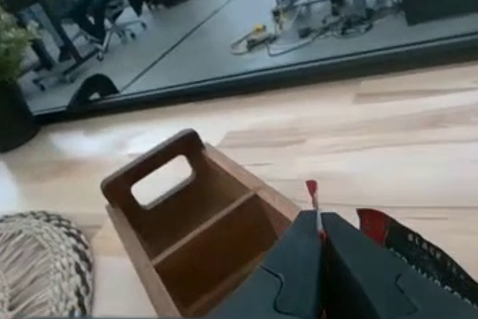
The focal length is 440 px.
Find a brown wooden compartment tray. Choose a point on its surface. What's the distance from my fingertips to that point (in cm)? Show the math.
Where the fingertips would meet: pixel (319, 225), depth ≈ 10.9 cm
Brown wooden compartment tray: pixel (199, 235), depth ≈ 21.8 cm
Ahead = object depth − fingertip depth = 21.8 − 10.9 = 10.9 cm
Right of the fingertips ≈ -4.9 cm
Down from the fingertips ≈ 2.4 cm
Straight-line distance = √(ahead² + right² + down²) = √(10.9² + (-4.9)² + 2.4²) = 12.2 cm
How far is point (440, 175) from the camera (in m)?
0.266
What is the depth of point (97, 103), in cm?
58.0
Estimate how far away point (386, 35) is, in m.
2.711
